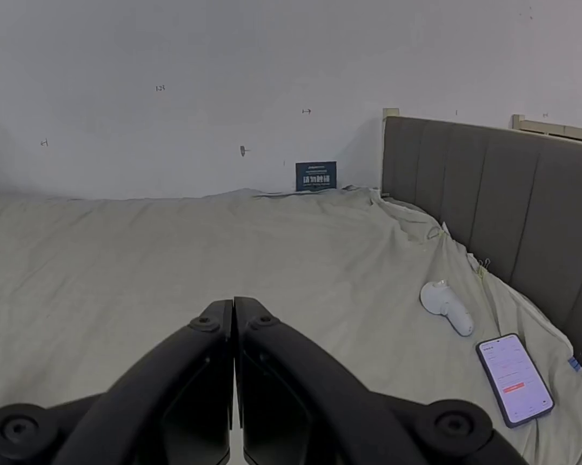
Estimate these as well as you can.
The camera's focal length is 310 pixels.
Input: What depth does the camera see the white controller located at (446, 306) at?
[A] 0.340 metres [B] 0.504 metres [C] 0.230 metres
Output: [B] 0.504 metres
Input: Need depth of the point at (306, 357) from the camera.
[A] 0.037 metres [B] 0.077 metres
Output: [B] 0.077 metres
Input: Which one is closer up, the point at (132, 146) or the point at (261, 345)?
[A] the point at (132, 146) [B] the point at (261, 345)
Output: [B] the point at (261, 345)
Input: For this photo, is the point at (439, 285) or the point at (230, 99) closer to the camera?
[A] the point at (439, 285) [B] the point at (230, 99)
Output: [A] the point at (439, 285)
Input: So how far away from us is the point at (361, 317) in this picture?
[A] 0.256 metres [B] 0.742 metres [C] 0.365 metres [D] 0.520 metres
Output: [D] 0.520 metres
Input: Estimate the real-world distance between the point at (132, 146) and the white controller located at (446, 306).
[A] 0.575 metres [B] 0.263 metres [C] 1.256 metres [D] 2.745 metres
Output: [C] 1.256 metres
